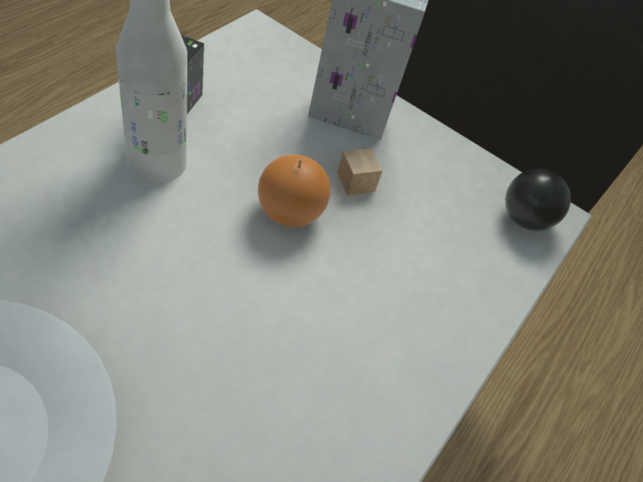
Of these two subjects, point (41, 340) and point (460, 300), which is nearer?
point (41, 340)

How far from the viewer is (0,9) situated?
7.011ft

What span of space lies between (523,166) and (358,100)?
1.514ft

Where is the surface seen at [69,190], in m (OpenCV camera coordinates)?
(-0.245, -0.049, 0.603)

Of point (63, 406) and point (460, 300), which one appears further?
point (460, 300)

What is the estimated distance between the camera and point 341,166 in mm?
666

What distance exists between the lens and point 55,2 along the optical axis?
2215mm

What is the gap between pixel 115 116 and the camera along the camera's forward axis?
26.61 inches

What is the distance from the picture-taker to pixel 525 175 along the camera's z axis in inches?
25.58

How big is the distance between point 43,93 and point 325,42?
156.4cm

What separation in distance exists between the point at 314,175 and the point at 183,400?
0.768ft

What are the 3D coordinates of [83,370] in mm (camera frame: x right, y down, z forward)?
(-185, 101, 482)

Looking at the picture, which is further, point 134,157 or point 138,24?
point 134,157

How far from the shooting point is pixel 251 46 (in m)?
0.795

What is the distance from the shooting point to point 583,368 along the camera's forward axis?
1656 millimetres

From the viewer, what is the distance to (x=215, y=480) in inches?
18.21

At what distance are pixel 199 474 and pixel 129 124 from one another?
317 millimetres
